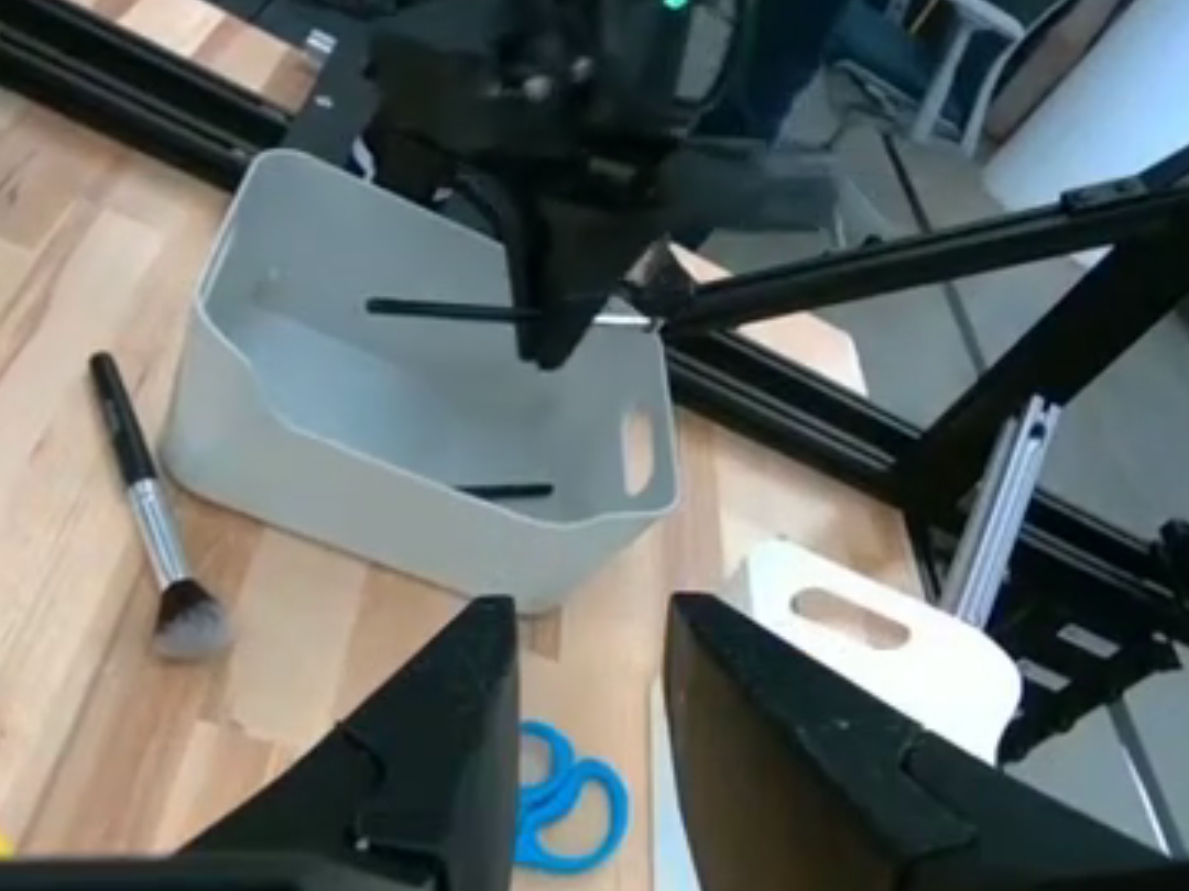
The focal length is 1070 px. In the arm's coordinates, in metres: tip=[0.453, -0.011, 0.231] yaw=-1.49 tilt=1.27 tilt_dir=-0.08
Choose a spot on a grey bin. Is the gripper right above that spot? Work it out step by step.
Grey bin: pixel (407, 433)
Spot straight below the gripper: below the picture
Error right in the picture: about 0.043 m
Error up in the picture: about 0.312 m
Picture right, in the arm's axes = (cos(yaw), sin(yaw)) = (cos(-1.49), sin(-1.49)) = (0.081, -0.997)
Picture up, in the arm's axes = (-sin(yaw), cos(yaw)) = (0.997, 0.081)
Move = error right * picture right + error up * picture up = 0.043 * (0.081, -0.997) + 0.312 * (0.997, 0.081) = (0.315, -0.018) m
Goal = tip + move = (0.453, -0.011) + (0.315, -0.018) = (0.768, -0.029) m
Length of the move = sqrt(0.315^2 + (-0.018)^2) = 0.316 m
Lined up (within 0.02 m)? 0.316 >= 0.02, so no
